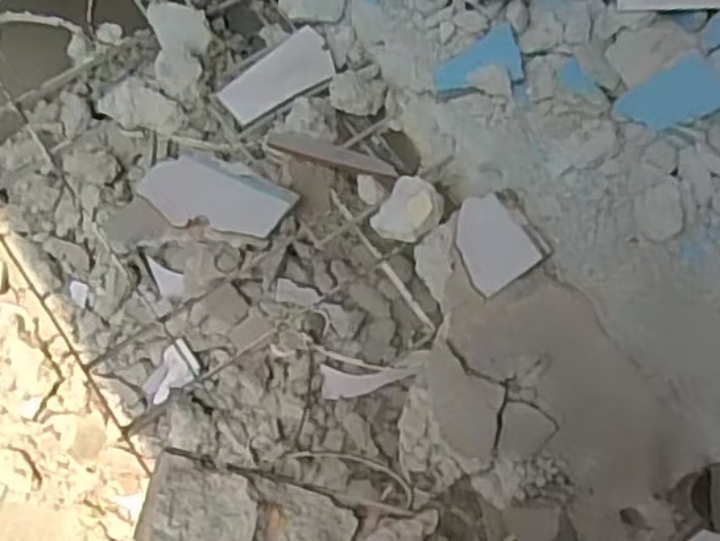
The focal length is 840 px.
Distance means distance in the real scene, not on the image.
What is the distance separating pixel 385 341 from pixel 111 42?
0.613 metres

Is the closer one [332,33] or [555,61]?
[555,61]

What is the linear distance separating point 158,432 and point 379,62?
70.5 centimetres

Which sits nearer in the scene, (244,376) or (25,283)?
(244,376)

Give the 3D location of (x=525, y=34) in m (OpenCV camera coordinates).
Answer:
(0.191, -0.271, 0.966)

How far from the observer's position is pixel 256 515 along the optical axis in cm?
82.2

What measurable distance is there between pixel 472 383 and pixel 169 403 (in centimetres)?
66.2

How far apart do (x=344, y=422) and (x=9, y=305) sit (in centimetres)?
65.4

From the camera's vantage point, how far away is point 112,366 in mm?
1398

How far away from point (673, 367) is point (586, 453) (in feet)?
0.434

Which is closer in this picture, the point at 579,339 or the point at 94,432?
the point at 579,339

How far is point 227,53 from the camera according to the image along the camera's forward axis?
1.064 meters

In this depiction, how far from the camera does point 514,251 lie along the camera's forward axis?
0.910m

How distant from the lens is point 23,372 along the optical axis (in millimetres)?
1449

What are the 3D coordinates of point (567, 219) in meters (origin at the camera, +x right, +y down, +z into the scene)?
(0.230, -0.056, 0.926)

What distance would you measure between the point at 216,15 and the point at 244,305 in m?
0.469

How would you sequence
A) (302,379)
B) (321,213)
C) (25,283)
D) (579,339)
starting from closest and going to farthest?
1. (579,339)
2. (321,213)
3. (302,379)
4. (25,283)

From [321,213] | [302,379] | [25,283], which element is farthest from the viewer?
[25,283]

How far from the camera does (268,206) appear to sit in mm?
934

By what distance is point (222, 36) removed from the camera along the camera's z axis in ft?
3.551

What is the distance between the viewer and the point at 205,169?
3.125 feet

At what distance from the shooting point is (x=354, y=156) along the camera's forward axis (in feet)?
3.269

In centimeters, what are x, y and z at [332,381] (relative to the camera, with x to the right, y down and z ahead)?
(-4.3, 17.9, 134.0)
